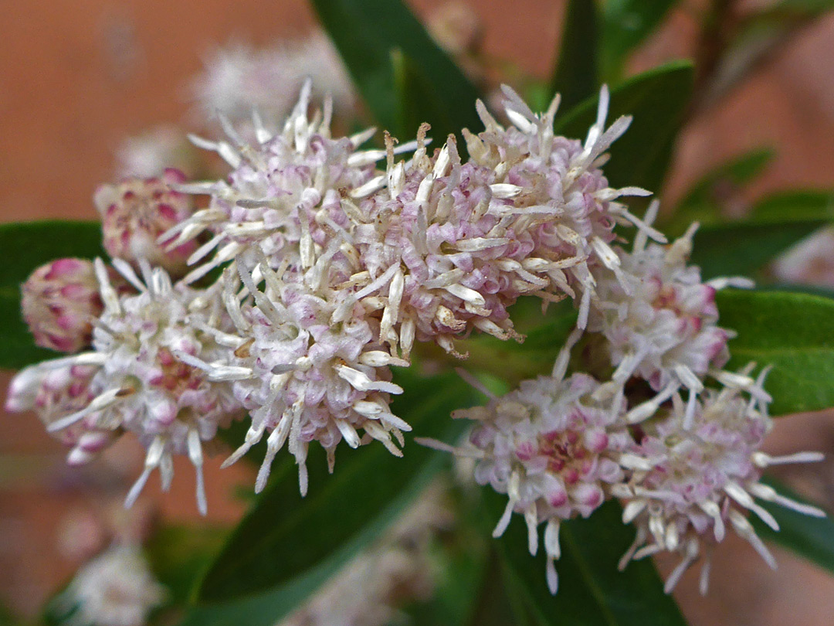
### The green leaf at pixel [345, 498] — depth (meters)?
approx. 0.064 meters

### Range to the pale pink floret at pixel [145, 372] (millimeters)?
approx. 50 millimeters

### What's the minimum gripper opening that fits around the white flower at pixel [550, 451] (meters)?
approx. 0.011 meters

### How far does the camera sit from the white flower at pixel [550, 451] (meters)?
approx. 0.050 meters

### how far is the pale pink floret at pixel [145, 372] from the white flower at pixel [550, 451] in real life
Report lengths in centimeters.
approx. 1.7 centimeters

